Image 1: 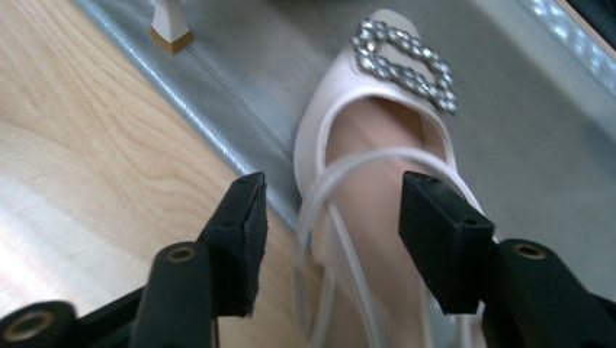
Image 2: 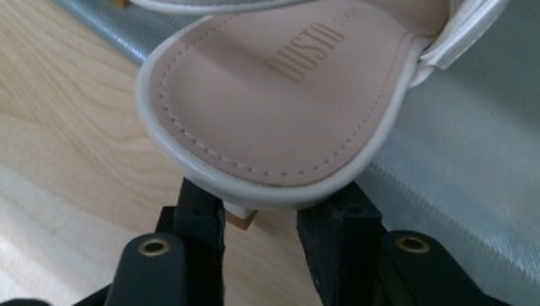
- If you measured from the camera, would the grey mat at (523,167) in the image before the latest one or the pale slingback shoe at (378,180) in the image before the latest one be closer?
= pale slingback shoe
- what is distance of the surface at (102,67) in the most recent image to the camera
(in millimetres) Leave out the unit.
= 168
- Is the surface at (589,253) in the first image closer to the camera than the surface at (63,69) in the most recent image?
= no
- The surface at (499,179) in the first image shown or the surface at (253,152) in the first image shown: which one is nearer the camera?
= surface at (253,152) in the first image shown
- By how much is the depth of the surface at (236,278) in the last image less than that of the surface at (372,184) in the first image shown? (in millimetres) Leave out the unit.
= 24
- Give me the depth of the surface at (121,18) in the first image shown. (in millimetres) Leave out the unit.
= 162
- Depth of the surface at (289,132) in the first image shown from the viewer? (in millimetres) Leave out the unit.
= 171
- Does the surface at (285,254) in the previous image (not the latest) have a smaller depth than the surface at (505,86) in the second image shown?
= yes
